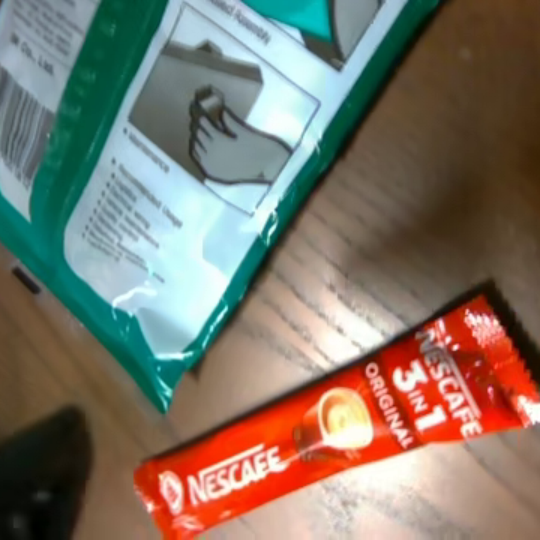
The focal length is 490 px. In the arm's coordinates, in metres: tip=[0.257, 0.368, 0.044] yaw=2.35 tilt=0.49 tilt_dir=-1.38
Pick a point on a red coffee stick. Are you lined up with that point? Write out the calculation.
Red coffee stick: pixel (440, 389)
Where the gripper would land: (385, 372)
Error right in the image ≈ 0.016 m
Error up in the image ≈ -0.003 m
Image right, in the arm's axes = (cos(yaw), sin(yaw)) = (cos(2.35), sin(2.35)) = (-0.703, 0.711)
Image up, in the arm's axes = (-sin(yaw), cos(yaw)) = (-0.711, -0.703)
Move = error right · image right + error up · image up = 0.016 · (-0.703, 0.711) + (-0.003) · (-0.711, -0.703) = (-0.009, 0.013) m
New position = tip + move = (0.257, 0.368) + (-0.009, 0.013) = (0.248, 0.381) m
Distance to move = √((-0.009)² + 0.013²) = 0.016 m
Lined up (within 0.02 m)? 0.016 < 0.02, so yes
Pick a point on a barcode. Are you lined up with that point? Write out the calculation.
Barcode: pixel (20, 119)
Where the gripper would land: (385, 372)
Error right in the image ≈ -0.129 m
Error up in the image ≈ 0.073 m
Image right, in the arm's axes = (cos(yaw), sin(yaw)) = (cos(2.35), sin(2.35)) = (-0.703, 0.711)
Image up, in the arm's axes = (-sin(yaw), cos(yaw)) = (-0.711, -0.703)
Move = error right · image right + error up · image up = -0.129 · (-0.703, 0.711) + 0.073 · (-0.711, -0.703) = (0.039, -0.143) m
New position = tip + move = (0.257, 0.368) + (0.039, -0.143) = (0.296, 0.225) m
Distance to move = √(0.039² + (-0.143)²) = 0.148 m
Lined up (within 0.02 m)? 0.148 ≥ 0.02, so no
